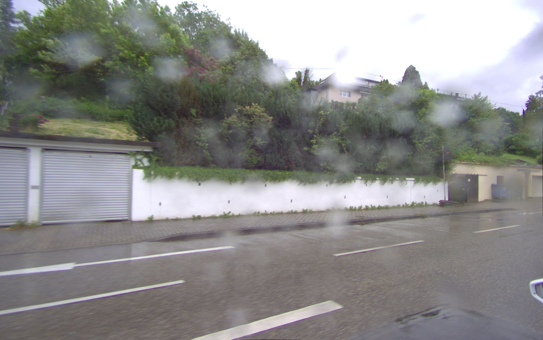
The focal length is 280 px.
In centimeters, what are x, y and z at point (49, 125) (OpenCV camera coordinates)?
(-1198, -239, 1489)

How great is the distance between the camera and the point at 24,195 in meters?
7.94

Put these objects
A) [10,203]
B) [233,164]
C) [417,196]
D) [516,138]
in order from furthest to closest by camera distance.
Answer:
1. [516,138]
2. [417,196]
3. [233,164]
4. [10,203]

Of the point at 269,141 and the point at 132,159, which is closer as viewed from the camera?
the point at 132,159

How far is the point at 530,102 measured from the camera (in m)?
70.5

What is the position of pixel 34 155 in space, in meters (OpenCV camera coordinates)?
(-6.95, -0.47, 8.09)

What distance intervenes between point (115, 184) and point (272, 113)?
21.5 feet

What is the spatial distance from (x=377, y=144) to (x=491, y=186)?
16645 mm

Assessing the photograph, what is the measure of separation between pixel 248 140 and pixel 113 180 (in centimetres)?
505

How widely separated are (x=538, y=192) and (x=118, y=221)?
39006 mm

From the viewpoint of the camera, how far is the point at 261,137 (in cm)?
1179

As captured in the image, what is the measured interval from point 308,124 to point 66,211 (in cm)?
953

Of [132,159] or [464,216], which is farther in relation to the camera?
[464,216]

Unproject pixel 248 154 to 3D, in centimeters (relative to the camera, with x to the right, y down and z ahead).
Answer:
(-106, -69, 1152)

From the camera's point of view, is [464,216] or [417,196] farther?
[417,196]

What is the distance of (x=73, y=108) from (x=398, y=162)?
69.4 ft

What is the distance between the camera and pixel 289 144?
12.4m

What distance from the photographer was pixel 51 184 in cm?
831

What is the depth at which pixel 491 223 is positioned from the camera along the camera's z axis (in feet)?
31.8

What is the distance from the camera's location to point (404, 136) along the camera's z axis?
1627 cm

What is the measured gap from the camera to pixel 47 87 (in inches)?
860

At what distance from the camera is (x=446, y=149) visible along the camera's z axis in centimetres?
1680

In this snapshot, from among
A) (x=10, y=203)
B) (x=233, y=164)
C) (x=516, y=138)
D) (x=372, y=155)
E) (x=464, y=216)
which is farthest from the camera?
(x=516, y=138)
